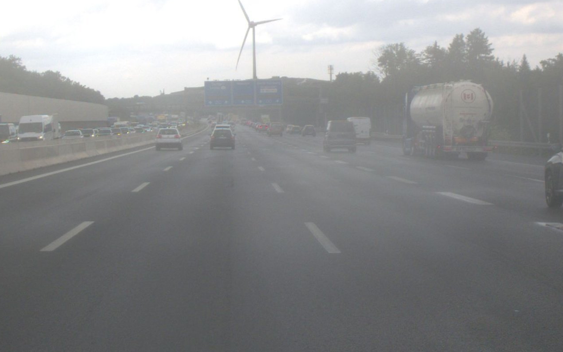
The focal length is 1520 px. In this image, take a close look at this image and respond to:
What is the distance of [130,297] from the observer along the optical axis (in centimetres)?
1383

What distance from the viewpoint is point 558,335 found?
1150 centimetres

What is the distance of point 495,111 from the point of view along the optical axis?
7162 centimetres

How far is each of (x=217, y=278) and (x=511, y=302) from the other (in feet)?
11.4

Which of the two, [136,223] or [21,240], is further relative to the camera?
[136,223]

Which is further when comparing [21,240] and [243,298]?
[21,240]

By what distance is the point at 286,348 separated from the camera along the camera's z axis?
35.4 feet

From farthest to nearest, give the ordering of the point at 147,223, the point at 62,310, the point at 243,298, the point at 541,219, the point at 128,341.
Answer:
the point at 541,219
the point at 147,223
the point at 243,298
the point at 62,310
the point at 128,341

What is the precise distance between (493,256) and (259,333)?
7.66 meters

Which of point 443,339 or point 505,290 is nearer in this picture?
point 443,339

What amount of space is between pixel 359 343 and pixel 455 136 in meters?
63.5

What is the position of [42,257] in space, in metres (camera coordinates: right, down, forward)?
(-2.85, 0.97, 18.06)

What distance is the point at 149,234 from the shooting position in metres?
22.1

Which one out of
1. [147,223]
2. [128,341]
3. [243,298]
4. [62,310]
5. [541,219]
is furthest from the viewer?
[541,219]

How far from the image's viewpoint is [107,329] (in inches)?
460

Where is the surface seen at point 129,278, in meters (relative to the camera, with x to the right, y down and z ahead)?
(-1.56, 1.05, 15.62)

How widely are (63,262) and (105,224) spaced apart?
23.0ft

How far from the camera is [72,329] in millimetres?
11657

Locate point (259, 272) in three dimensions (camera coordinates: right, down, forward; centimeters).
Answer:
(-23, 103, 1638)

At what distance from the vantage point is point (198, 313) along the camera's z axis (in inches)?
506

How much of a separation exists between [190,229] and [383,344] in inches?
506

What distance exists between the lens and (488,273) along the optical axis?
1657cm

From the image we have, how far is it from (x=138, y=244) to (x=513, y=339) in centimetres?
952
